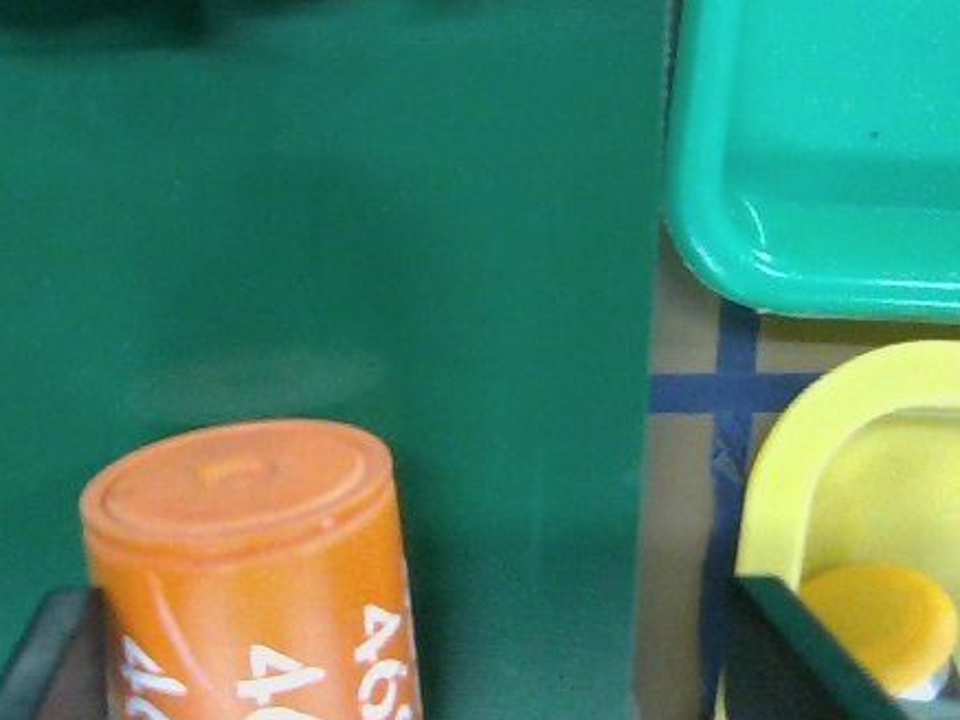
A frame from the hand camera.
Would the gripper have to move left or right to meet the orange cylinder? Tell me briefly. Going by the photo, left.
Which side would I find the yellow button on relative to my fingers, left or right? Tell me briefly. Right for the yellow button.
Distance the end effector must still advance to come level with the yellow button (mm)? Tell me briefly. It's 64 millimeters.
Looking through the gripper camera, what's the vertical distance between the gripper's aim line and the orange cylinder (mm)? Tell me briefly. Move 19 millimeters up.
